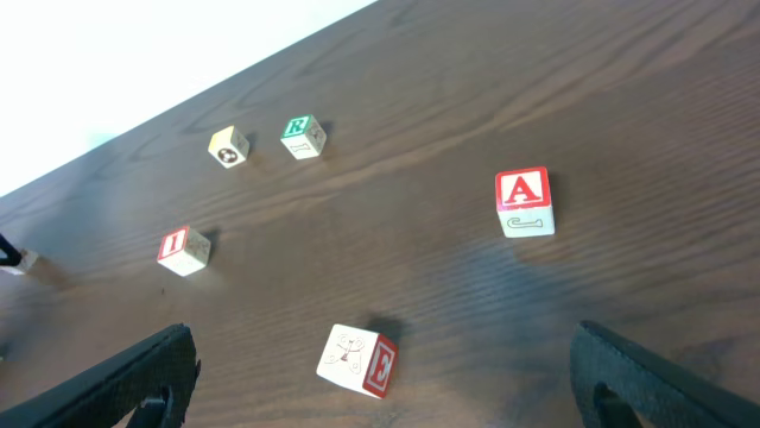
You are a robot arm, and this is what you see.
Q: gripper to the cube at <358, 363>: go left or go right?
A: Left, I think.
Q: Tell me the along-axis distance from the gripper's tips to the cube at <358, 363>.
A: 8.2 cm in the pointing direction.
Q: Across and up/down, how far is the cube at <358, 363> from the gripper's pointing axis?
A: The gripper should go 1.0 cm left and 8.8 cm down.
